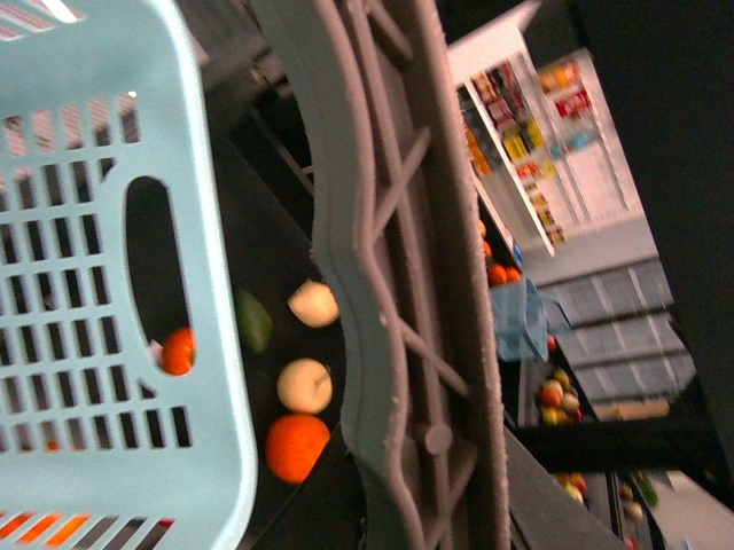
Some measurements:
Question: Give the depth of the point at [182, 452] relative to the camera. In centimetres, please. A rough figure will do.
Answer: It's roughly 25 cm from the lens.

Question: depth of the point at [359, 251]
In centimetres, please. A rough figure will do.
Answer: 6 cm.

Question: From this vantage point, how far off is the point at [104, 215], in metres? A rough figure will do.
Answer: The camera is 0.26 m from the point at [104, 215].

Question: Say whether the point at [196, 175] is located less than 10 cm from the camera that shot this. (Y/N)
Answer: N

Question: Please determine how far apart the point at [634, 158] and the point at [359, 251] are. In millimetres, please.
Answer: The distance is about 264 mm.

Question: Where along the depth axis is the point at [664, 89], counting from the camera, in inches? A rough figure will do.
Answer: Somewhere near 9 in.

